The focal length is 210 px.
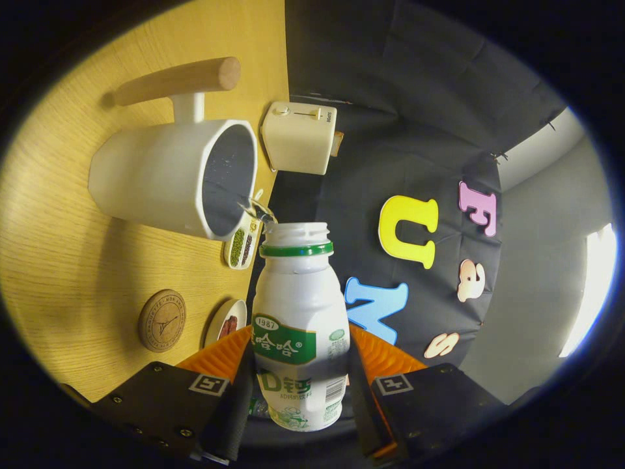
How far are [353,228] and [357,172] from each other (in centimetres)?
24.8

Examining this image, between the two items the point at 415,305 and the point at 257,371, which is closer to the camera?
the point at 257,371

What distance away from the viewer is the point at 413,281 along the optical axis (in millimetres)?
748

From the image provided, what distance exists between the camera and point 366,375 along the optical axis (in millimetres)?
76

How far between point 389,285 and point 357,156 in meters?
0.578

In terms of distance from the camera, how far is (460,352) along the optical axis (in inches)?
28.96

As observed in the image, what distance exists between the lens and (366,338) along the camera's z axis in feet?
0.370

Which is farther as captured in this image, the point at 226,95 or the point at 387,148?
the point at 387,148

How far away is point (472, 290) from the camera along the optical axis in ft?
2.497

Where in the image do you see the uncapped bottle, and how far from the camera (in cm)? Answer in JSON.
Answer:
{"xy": [299, 325], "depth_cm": 9.0}

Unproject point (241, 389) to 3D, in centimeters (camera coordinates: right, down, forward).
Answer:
(-3.1, 8.0, 6.8)

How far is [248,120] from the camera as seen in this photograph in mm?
338

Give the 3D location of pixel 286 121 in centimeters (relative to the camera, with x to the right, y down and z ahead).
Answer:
(-5.1, -27.6, 39.2)

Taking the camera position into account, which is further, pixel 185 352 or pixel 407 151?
pixel 407 151

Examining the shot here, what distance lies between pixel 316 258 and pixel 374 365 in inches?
2.75

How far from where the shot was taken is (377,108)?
770 mm

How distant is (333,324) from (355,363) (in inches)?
1.27

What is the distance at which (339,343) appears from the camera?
9.8cm

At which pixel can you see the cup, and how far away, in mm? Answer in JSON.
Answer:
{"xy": [176, 175], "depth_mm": 79}
